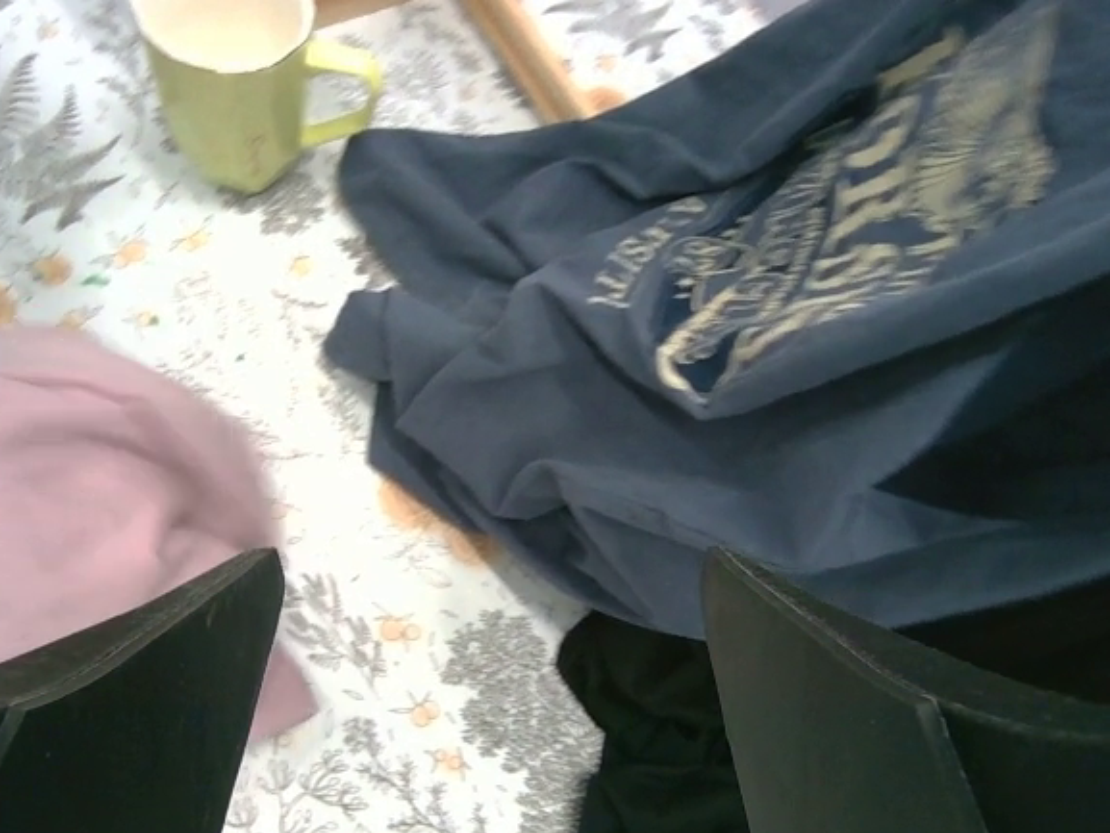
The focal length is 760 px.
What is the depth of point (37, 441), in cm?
35.4
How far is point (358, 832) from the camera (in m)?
0.378
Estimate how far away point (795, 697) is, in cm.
10.2
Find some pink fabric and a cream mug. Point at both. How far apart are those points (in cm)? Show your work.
Pink fabric: pixel (60, 485), depth ≈ 35.4 cm
Cream mug: pixel (235, 62), depth ≈ 35.2 cm
Offset in the image plane ≈ 21.6 cm
Depth offset = 35.4 − 35.2 = 0.2 cm
Distance = √(offset in the image plane² + depth offset²) = √(21.6² + 0.2²) = 21.6 cm
